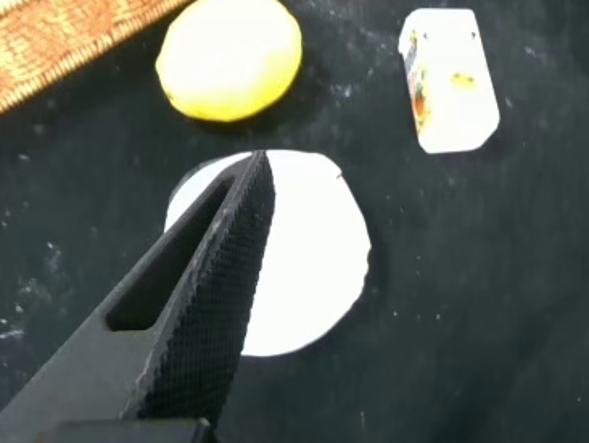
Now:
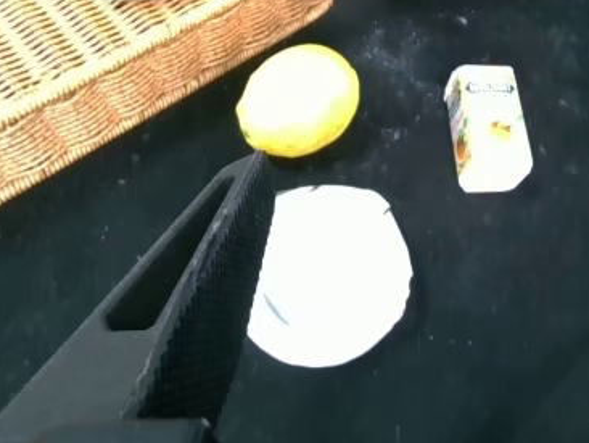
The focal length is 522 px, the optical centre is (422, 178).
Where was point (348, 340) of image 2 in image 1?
[307, 321]
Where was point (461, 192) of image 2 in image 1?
[421, 153]
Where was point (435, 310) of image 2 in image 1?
[398, 283]
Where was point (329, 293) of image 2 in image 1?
[276, 273]
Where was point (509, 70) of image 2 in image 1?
[470, 14]
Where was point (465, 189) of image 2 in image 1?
[427, 149]
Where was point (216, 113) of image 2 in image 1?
[135, 73]
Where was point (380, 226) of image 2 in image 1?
[333, 193]
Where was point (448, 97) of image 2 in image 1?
[403, 47]
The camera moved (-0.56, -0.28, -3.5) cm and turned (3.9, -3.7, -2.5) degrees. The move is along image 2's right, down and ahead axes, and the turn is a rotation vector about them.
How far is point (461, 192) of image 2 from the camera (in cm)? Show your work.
In image 1: (421, 153)
Lens distortion: small
Corrected for the turn = (421, 153) rotated by (-3.9, 3.7, 2.5) degrees = (455, 189)
Parallax in x = 455 - 461 = -6 px, too small to triangulate
Estimated depth ≈ 36.4 cm
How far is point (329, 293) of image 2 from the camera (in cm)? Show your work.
In image 1: (276, 273)
Lens distortion: small
Corrected for the turn = (276, 273) rotated by (-3.9, 3.7, 2.5) degrees = (305, 303)
Parallax in x = 305 - 329 = -24 px
Pixels from centre = 305 - 422 = -117 px
Depth = (focal length * move right - pixels from centre * move ahead) / parallax = (522 * (-0.56) - (-117) * (-3.5)) / (-24) = (-292.32 - 409.5) / (-24) = -701.82 / (-24) = 29.2 cm
